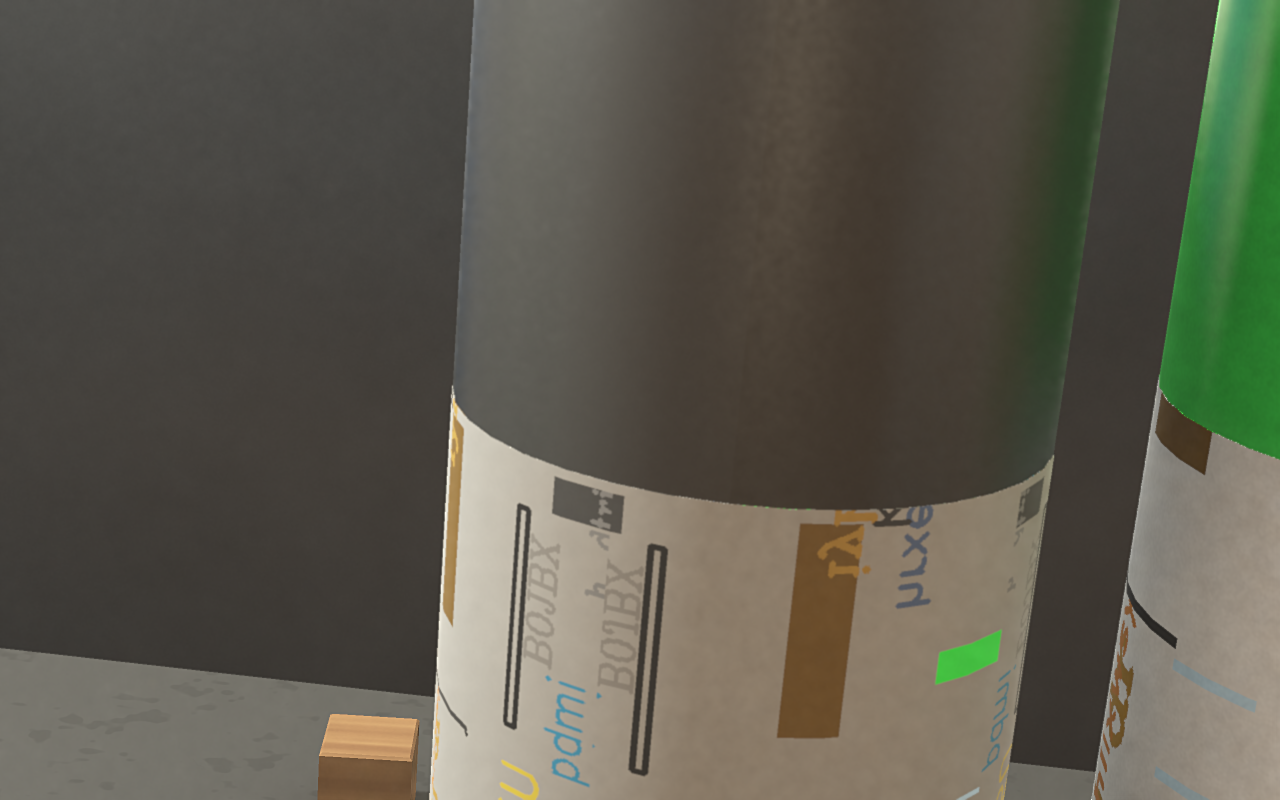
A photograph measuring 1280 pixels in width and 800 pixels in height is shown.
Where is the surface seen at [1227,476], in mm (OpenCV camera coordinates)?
(87, 11, 306)

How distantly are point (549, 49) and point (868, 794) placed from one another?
107 mm

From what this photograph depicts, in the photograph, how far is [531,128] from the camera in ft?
0.862

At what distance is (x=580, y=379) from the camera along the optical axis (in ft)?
0.866

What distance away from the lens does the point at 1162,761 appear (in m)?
0.323

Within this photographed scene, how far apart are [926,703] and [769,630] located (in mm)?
27

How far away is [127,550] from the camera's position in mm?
860

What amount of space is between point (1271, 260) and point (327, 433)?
585 mm

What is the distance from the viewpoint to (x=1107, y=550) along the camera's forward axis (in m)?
0.821

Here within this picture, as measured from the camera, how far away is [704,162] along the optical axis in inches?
9.82

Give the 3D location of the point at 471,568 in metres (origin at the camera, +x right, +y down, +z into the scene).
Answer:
(-0.024, 0.024, 0.288)

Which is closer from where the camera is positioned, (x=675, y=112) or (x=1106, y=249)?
(x=675, y=112)

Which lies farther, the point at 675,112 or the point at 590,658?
the point at 590,658

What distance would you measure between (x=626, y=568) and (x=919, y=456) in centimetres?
4.0

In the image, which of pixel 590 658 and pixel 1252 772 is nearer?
pixel 590 658

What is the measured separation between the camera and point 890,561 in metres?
0.266

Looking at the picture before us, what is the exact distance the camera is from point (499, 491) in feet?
0.914
